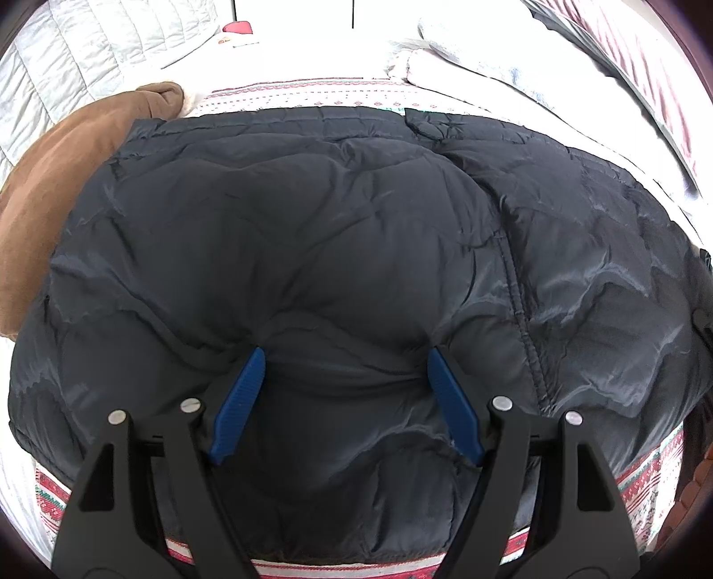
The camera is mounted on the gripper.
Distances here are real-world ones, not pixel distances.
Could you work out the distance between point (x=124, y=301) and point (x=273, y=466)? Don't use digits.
eleven centimetres
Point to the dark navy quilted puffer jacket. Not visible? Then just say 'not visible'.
(x=339, y=249)
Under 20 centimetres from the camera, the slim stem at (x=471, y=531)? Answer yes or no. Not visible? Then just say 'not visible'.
not visible
